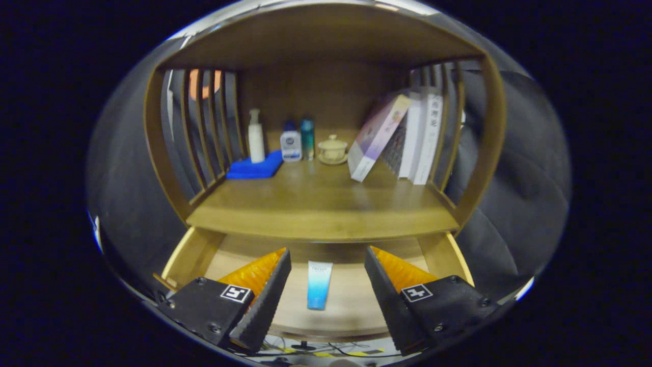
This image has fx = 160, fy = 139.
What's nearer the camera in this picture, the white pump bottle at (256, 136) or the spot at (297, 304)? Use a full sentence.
Of the white pump bottle at (256, 136) and the spot at (297, 304), the camera is closer to the spot at (297, 304).

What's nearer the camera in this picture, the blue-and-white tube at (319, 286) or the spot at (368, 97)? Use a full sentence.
Of the blue-and-white tube at (319, 286) and the spot at (368, 97), the camera is closer to the blue-and-white tube at (319, 286).

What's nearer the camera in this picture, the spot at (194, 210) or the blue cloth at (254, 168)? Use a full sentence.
Of the spot at (194, 210) and the blue cloth at (254, 168), the camera is closer to the spot at (194, 210).

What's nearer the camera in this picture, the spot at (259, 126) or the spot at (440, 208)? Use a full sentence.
Of the spot at (259, 126) and the spot at (440, 208), the camera is closer to the spot at (440, 208).

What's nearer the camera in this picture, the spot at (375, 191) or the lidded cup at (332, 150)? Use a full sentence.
Of the spot at (375, 191) and the lidded cup at (332, 150), the camera is closer to the spot at (375, 191).

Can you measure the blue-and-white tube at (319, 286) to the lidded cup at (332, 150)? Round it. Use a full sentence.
A string stretched from the blue-and-white tube at (319, 286) to the lidded cup at (332, 150) would measure 37 cm.

